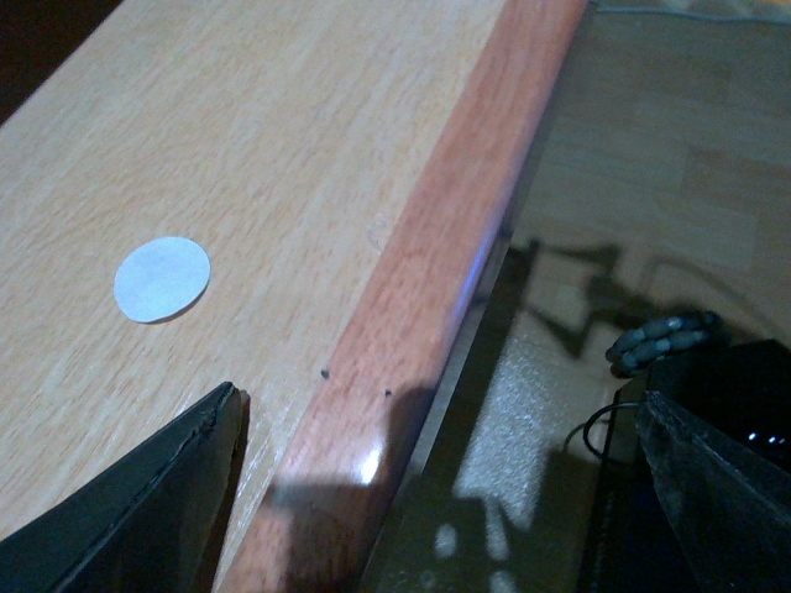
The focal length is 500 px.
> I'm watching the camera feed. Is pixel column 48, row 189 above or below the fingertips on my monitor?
above
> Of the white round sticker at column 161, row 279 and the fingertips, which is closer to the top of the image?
the white round sticker at column 161, row 279
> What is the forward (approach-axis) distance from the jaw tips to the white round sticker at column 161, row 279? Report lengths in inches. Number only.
1.4
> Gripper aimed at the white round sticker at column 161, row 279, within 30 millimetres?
no
